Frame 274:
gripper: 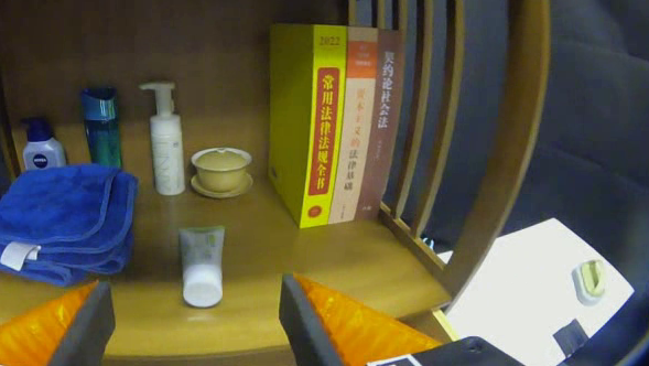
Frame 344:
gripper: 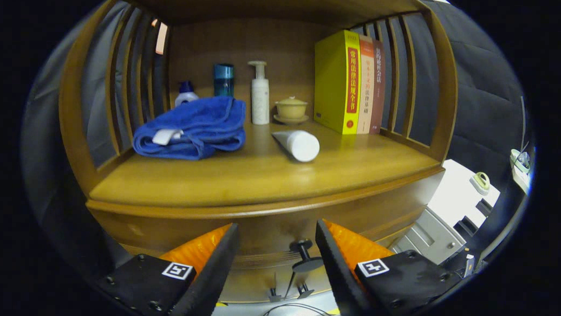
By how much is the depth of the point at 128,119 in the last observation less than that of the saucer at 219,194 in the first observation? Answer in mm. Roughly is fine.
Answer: 270 millimeters.
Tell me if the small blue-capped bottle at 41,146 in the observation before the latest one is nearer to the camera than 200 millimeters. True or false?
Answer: False.
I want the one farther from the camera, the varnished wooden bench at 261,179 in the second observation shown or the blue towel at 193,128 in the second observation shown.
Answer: The blue towel.
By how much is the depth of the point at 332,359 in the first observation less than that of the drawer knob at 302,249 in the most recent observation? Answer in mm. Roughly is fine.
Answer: 87 millimeters.
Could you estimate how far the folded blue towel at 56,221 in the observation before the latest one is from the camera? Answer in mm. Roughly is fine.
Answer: 294 millimeters.
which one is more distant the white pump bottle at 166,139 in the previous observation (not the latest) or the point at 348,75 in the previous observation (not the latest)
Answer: The white pump bottle at 166,139 in the previous observation (not the latest).
